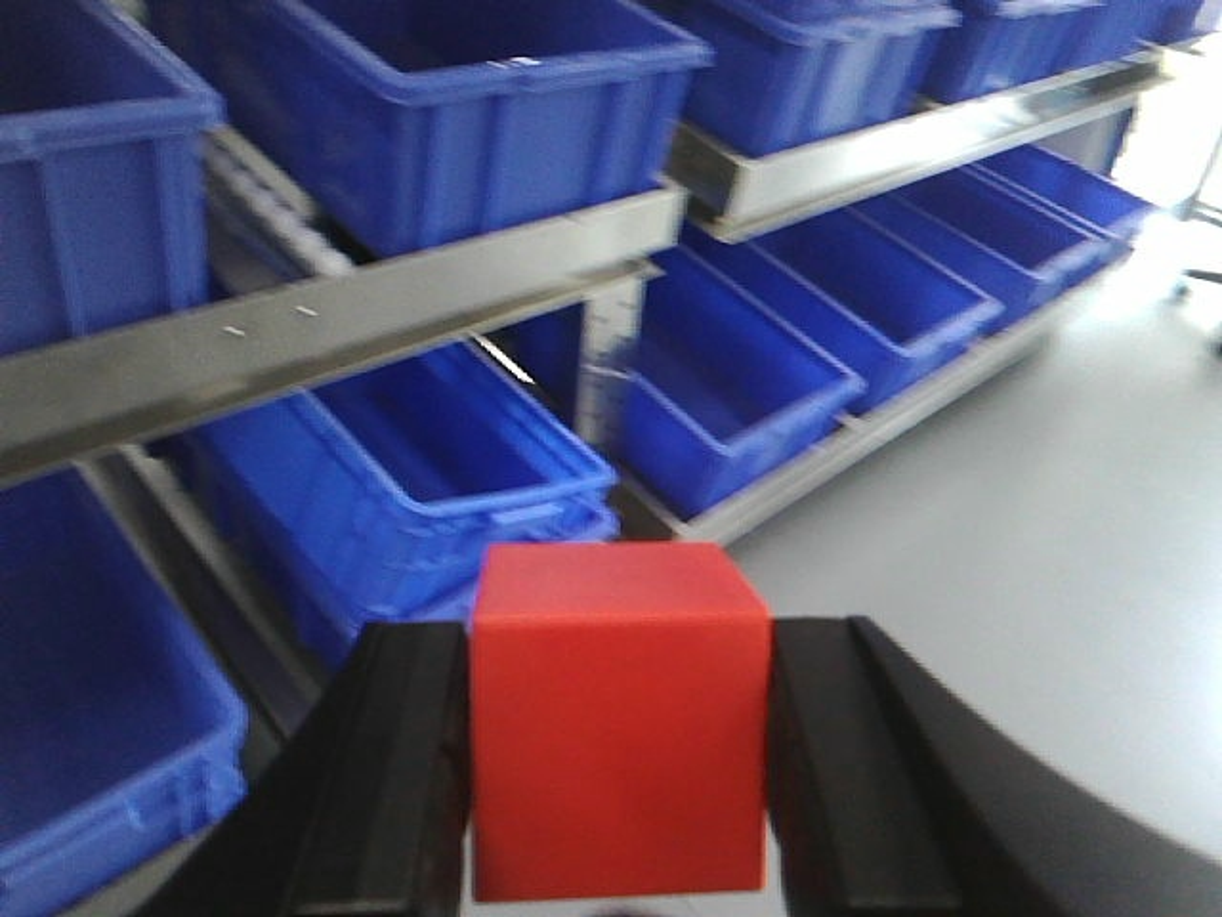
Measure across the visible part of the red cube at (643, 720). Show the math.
True span ≈ 3.4 cm
Edges: (472, 723), (764, 719)
Span in the image = √((764 − 472)² + (723 − 719)²) = 292 px
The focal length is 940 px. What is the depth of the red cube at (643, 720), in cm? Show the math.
Depth = focal length × true span / span in the image = 940 × 3.4 / 292 = 10.9 cm
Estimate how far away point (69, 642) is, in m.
1.047
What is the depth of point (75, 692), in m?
1.004
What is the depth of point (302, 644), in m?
1.062
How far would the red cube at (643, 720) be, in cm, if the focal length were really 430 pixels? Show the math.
Depth = focal length × true span / span in the image = 430 × 3.4 / 292 = 5.0 cm
